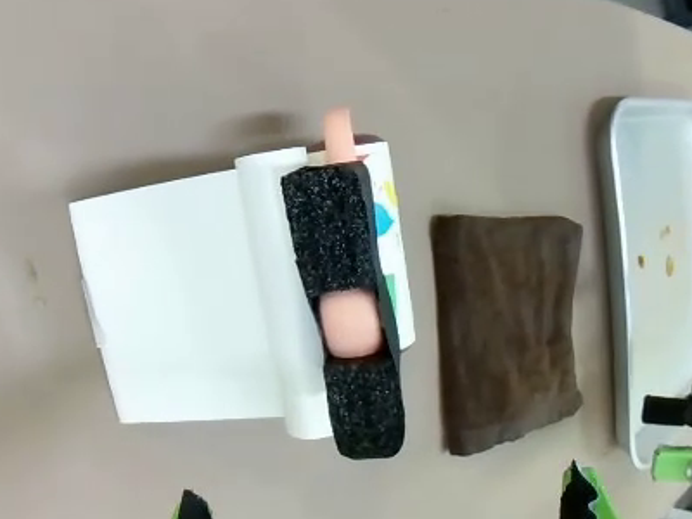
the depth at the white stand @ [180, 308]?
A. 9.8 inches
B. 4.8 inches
A
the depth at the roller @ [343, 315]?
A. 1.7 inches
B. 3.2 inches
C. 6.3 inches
C
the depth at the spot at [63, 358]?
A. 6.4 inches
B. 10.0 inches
B
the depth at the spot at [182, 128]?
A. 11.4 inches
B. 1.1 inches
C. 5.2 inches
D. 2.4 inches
A
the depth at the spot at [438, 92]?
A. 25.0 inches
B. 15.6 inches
B
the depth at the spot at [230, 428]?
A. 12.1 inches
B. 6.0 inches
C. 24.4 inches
A
